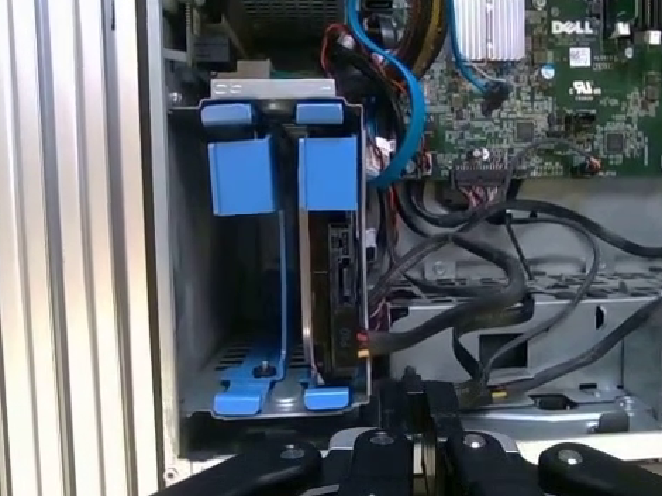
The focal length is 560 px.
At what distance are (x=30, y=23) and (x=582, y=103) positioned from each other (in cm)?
34.5

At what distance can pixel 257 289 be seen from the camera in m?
0.342

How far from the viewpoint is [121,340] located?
14.62 inches

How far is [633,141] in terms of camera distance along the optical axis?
1.095 feet

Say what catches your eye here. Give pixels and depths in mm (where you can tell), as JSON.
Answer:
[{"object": "blue cable", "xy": [417, 113]}, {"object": "disk", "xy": [334, 289], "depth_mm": 210}, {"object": "motherboard", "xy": [582, 71], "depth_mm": 329}]

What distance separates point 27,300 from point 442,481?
0.334 metres

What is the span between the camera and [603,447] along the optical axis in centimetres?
19.7

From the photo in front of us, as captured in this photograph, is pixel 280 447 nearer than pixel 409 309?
Yes

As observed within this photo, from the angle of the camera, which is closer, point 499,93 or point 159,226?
point 159,226

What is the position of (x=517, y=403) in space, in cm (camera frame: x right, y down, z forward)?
(8.5, 7.1, 24.9)

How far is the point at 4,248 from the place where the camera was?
36.6 cm

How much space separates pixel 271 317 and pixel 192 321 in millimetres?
87

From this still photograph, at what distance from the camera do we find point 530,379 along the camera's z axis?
258 millimetres

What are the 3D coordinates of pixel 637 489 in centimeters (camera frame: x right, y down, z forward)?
(5.2, 4.1, 9.2)

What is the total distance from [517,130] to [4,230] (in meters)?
0.327

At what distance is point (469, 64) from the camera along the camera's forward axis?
0.326 metres

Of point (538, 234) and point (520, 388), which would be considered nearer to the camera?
point (520, 388)

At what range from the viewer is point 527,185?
345 millimetres
